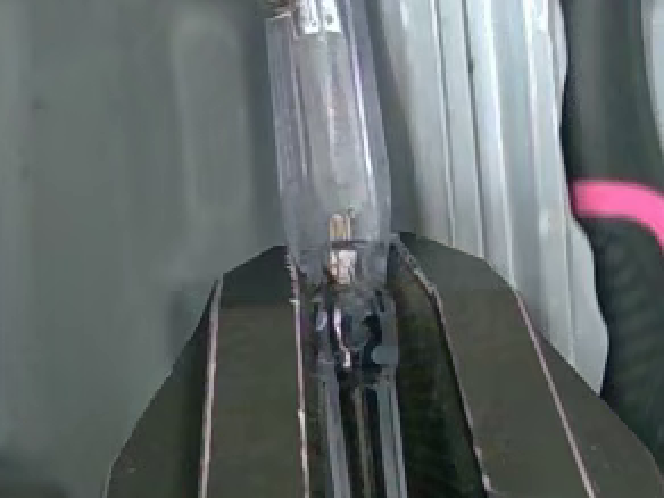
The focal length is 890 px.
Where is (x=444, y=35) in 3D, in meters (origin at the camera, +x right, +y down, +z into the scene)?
(0.013, -0.026, 0.107)

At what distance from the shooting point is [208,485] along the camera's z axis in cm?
6.2

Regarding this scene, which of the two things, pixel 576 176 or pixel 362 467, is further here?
pixel 576 176

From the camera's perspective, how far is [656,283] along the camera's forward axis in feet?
0.370

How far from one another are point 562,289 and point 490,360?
4.1cm

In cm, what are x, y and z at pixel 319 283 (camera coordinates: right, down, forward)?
(-0.2, 0.3, 9.5)

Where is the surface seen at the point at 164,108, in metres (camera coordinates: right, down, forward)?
(-0.021, -0.018, 0.110)

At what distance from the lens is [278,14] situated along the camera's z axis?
0.347 ft

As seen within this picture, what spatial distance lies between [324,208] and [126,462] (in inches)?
1.58

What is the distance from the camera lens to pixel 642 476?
0.066m

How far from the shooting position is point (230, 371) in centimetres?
7.2

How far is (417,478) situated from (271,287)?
0.077 feet

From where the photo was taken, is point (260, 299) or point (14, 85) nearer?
point (260, 299)

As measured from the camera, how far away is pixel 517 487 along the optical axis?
0.207ft

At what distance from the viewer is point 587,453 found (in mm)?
67

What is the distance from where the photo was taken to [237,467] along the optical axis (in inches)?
2.48

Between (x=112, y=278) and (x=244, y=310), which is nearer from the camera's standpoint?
(x=244, y=310)

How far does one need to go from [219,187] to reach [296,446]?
51 millimetres

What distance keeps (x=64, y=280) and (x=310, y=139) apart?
0.116 ft

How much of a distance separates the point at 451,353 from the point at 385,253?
0.081 feet

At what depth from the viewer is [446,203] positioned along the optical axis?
0.351 ft
